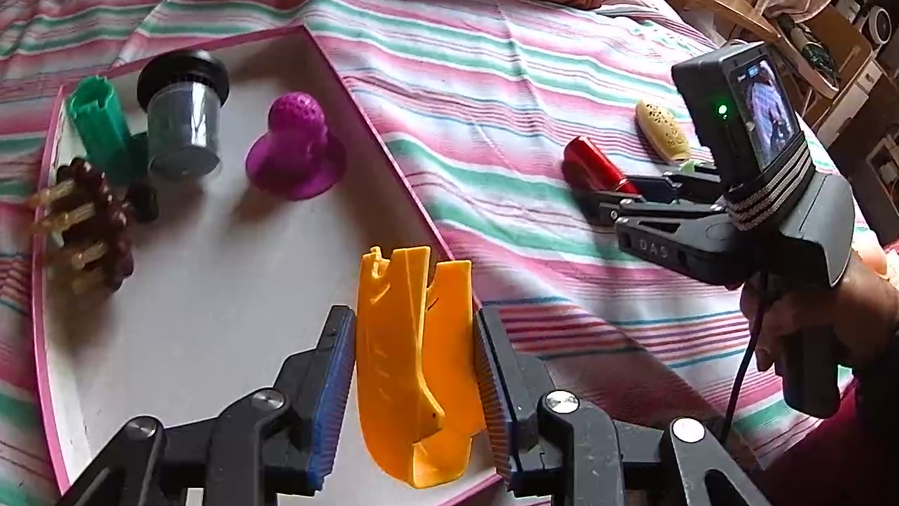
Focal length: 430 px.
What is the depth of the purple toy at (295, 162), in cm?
23.5
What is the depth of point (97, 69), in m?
0.271
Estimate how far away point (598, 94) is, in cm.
37.8
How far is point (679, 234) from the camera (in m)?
0.189
